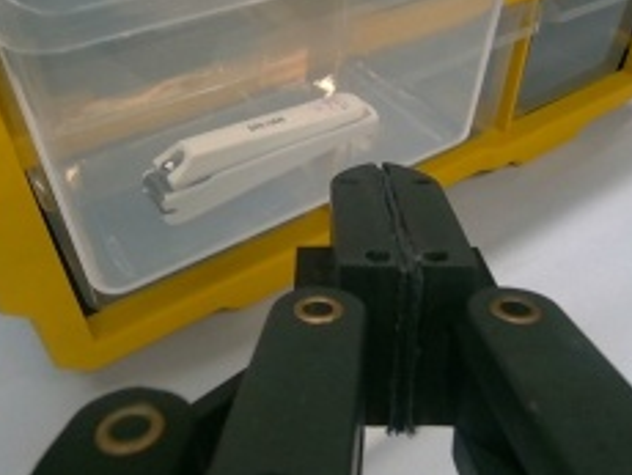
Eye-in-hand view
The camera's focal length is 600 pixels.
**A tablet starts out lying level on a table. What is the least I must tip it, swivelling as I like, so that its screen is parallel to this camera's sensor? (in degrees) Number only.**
44

